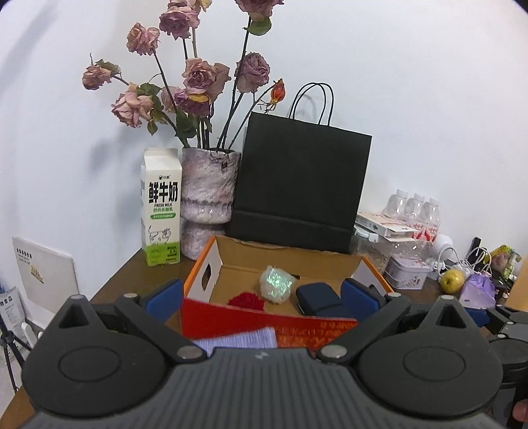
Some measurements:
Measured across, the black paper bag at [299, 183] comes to 9.7in.
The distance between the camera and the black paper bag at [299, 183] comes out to 18.8in.
